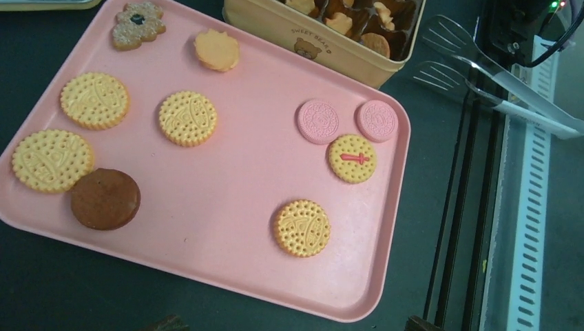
Supposing the image were spun a quarter turn four times, would the orange cookie @ (215, 45) lie to the right or left of the pink cookie @ (317, 120)?
left
If each object's y is its pixel distance from the top edge of the image, which is nearer zero, the orange cookie @ (215, 45) or the pink cookie @ (317, 120)?
the orange cookie
Would a leftward swipe starting at the orange cookie @ (215, 45), as seen by the camera, head toward the yellow cookie @ (54, 158)?
yes
